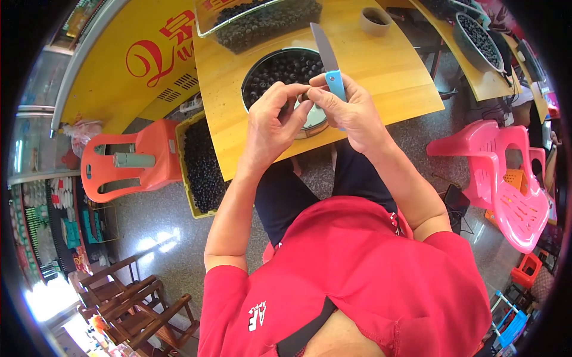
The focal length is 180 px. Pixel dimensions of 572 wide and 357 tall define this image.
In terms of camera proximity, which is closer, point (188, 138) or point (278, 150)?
point (278, 150)

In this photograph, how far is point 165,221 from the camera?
110.1cm

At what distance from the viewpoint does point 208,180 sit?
78.2cm

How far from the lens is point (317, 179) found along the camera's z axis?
918 mm

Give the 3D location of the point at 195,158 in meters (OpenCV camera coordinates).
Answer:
(-0.444, -0.128, 0.789)

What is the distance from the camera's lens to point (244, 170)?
0.887ft

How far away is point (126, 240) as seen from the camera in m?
1.290

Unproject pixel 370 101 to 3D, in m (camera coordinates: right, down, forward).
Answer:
(0.110, -0.114, 0.211)

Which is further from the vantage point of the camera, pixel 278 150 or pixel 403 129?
pixel 403 129

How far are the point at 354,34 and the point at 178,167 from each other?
0.872 metres

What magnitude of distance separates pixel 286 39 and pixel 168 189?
1.166 m

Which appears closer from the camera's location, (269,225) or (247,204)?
(247,204)

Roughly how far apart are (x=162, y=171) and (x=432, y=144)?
1.373 metres

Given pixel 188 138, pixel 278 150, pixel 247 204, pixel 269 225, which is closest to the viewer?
pixel 278 150

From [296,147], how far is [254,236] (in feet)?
2.450

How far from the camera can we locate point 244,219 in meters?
0.318

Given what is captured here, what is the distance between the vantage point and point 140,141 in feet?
2.352

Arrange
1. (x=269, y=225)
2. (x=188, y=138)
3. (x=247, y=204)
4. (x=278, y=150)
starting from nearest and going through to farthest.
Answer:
(x=278, y=150) → (x=247, y=204) → (x=269, y=225) → (x=188, y=138)

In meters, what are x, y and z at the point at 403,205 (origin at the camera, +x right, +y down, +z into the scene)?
(0.212, 0.037, 0.288)

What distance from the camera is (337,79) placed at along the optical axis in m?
0.208

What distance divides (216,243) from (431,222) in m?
0.394

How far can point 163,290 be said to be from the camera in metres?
1.211

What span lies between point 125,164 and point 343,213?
2.808 feet
